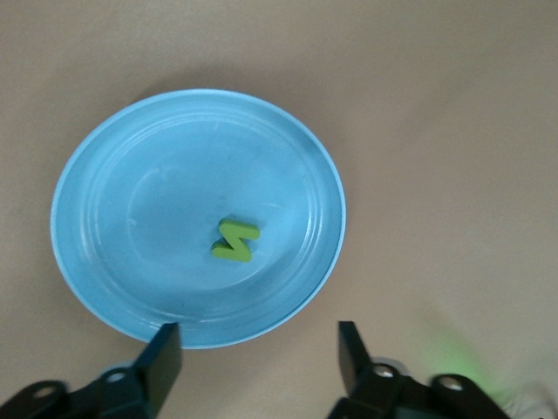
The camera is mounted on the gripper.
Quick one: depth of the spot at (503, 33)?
About 24.9 centimeters.
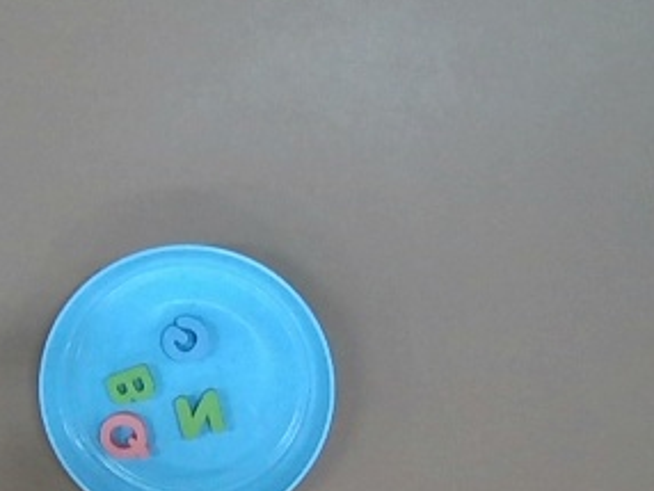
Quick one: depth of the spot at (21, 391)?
About 59.2 centimeters.
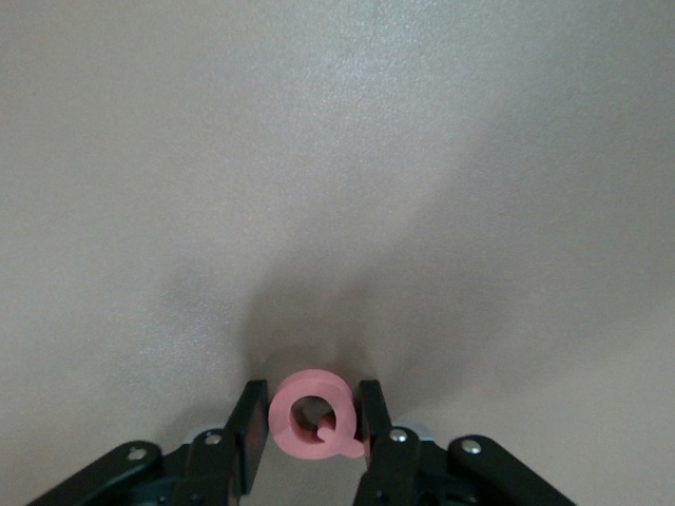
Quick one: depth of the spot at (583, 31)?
About 13.7 centimeters.
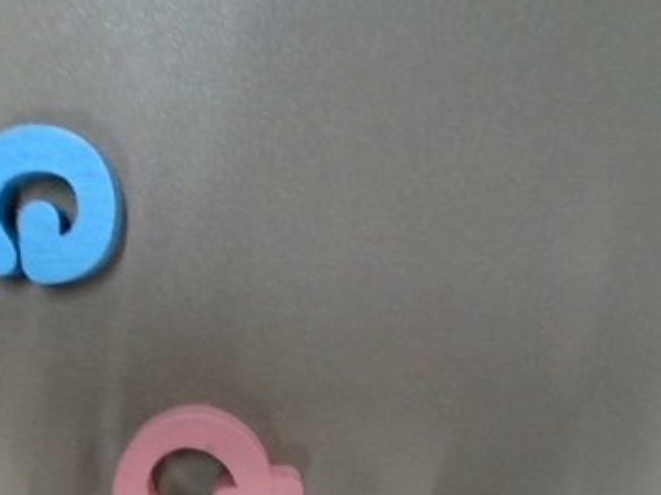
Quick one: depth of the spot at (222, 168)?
About 15.0 centimeters.
